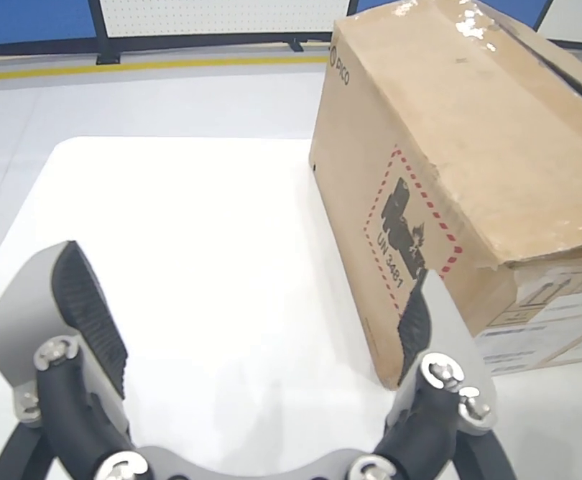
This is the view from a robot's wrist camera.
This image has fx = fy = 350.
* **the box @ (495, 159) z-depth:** 7.7 inches.
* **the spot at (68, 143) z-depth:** 16.8 inches.
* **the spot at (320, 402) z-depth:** 10.3 inches.
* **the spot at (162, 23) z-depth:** 75.5 inches.
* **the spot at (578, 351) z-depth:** 11.1 inches.
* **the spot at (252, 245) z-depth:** 14.0 inches.
